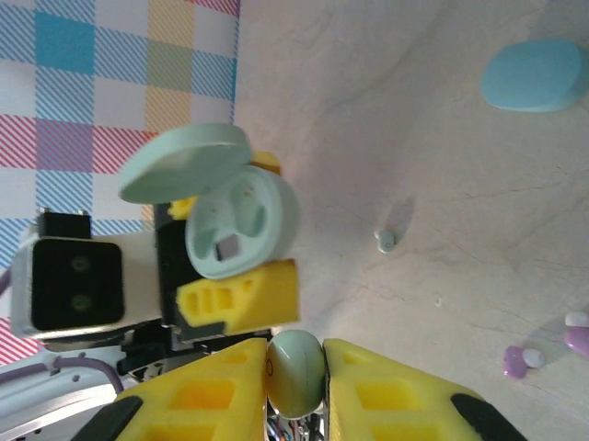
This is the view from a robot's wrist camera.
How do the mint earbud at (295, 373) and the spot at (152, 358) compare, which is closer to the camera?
I'd say the mint earbud at (295, 373).
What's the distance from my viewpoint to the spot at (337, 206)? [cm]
The depth is 42.9 centimetres.
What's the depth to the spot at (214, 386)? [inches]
Somewhere near 2.8 inches.
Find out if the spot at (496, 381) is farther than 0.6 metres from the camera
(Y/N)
N
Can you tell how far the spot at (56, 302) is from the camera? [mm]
Close to 154 millimetres.
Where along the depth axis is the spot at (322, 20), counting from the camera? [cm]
About 45.7 centimetres from the camera.
